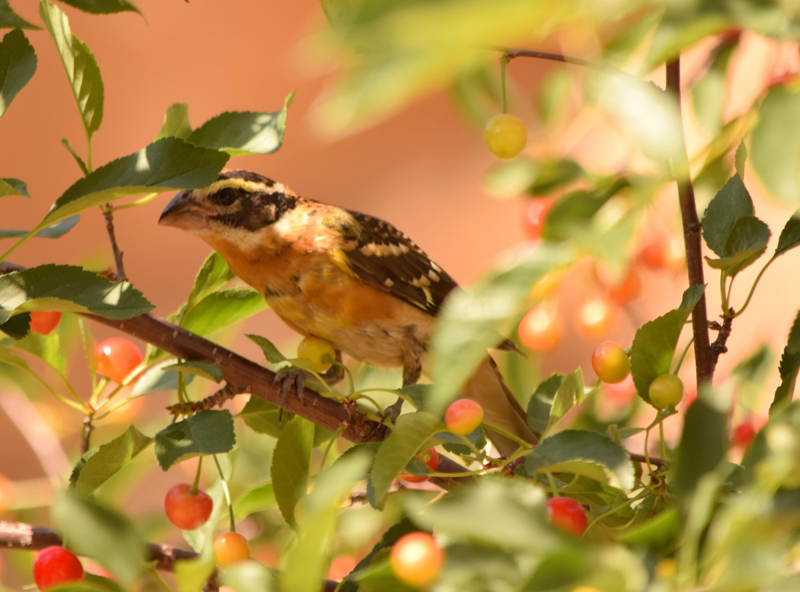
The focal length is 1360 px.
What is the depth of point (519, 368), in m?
0.60
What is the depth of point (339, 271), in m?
0.61
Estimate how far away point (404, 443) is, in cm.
38.0
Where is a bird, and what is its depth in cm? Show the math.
Position in the image: (337, 279)
Edges: (187, 189), (536, 436)
Apparent span = √((536 − 187)² + (436 − 189)²) = 428 px
Actual span ≈ 19.4 cm
Distance from the camera = focal length × actual span / apparent span = 1360 × 19.4 / 428 = 61.6 cm
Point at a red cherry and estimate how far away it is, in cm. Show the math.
Position in the image: (187, 507)
Edges: (167, 497), (208, 517)
Apparent span = √((208 − 167)² + (517 − 497)²) = 46 px
Actual span ≈ 1.5 cm
Distance from the camera = focal length × actual span / apparent span = 1360 × 1.5 / 46 = 44.3 cm
